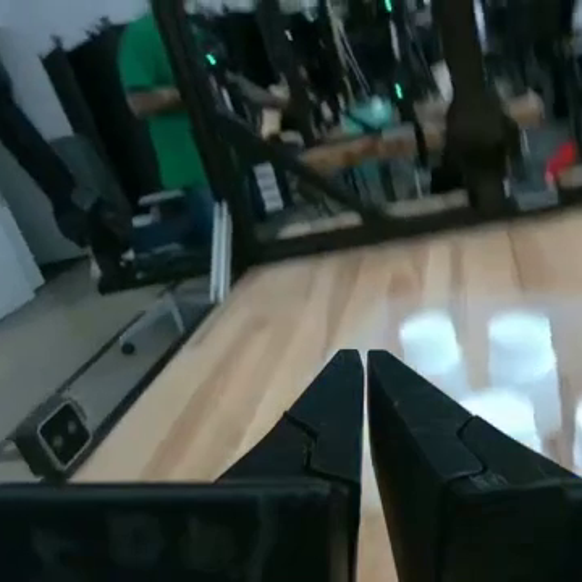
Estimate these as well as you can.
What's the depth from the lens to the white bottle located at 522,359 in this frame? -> 30.4 cm
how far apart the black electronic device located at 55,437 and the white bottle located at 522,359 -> 36.3 cm
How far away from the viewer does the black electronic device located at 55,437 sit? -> 42.6 cm
